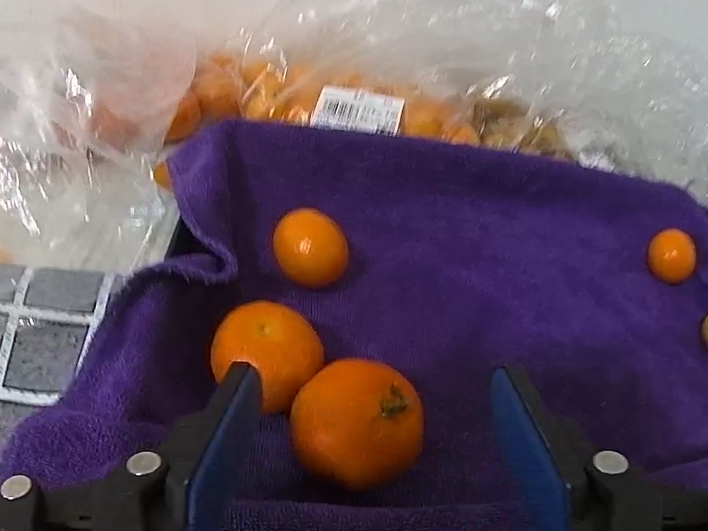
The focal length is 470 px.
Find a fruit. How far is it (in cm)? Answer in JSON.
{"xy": [356, 418], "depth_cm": 12.5}
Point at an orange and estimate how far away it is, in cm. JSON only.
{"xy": [310, 244], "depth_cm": 19.0}
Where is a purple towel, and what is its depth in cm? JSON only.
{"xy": [482, 258], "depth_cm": 23.9}
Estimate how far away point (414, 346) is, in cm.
18.9
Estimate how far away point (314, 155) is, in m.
0.245
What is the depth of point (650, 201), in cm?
28.1
